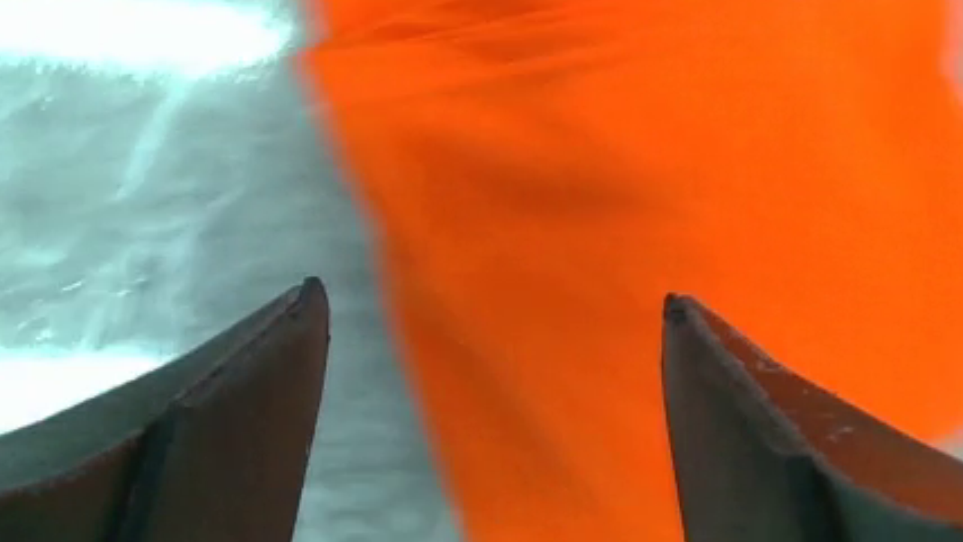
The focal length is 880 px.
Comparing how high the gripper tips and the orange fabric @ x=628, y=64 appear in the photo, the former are lower.
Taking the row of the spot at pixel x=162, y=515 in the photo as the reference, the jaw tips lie above it.
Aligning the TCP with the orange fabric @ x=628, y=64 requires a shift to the right.
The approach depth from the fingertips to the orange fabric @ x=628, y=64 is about 0.13 meters.
